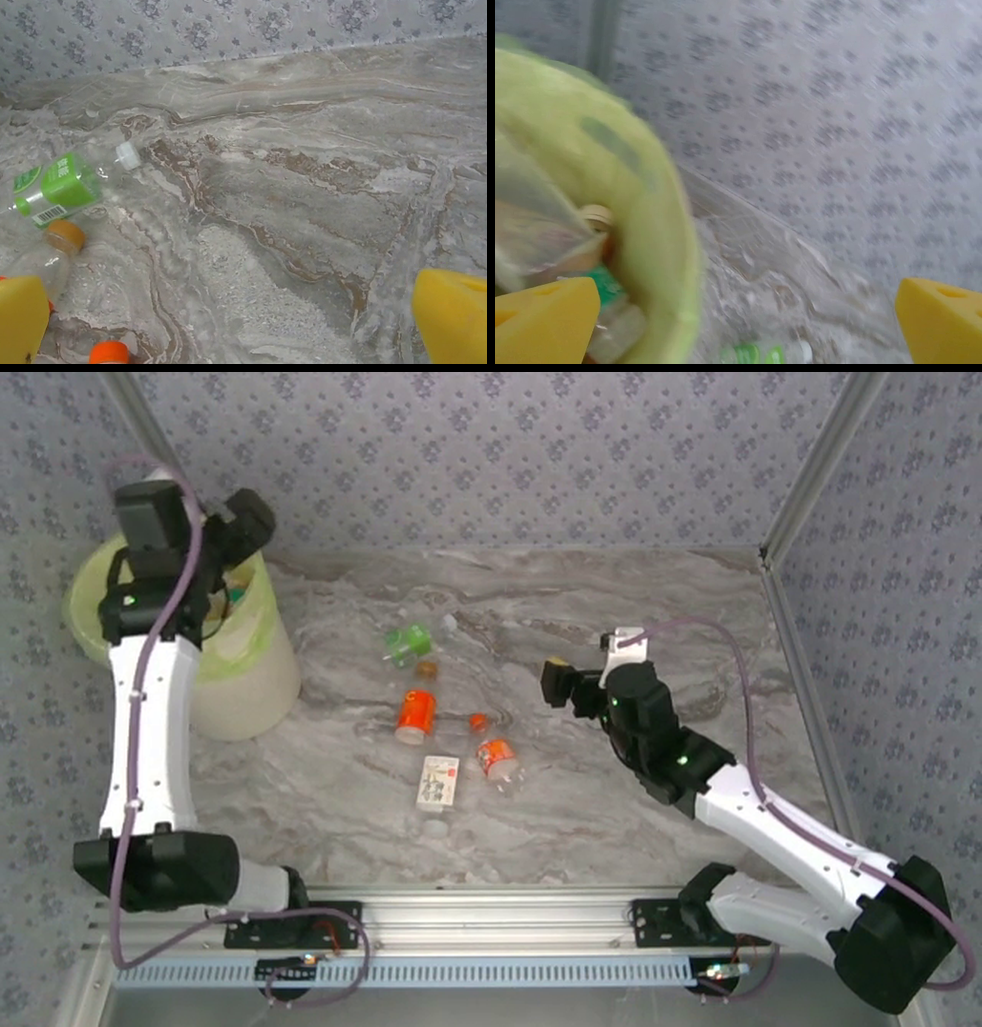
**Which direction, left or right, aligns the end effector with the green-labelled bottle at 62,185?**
left

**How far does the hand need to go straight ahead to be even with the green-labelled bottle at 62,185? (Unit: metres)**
0.275

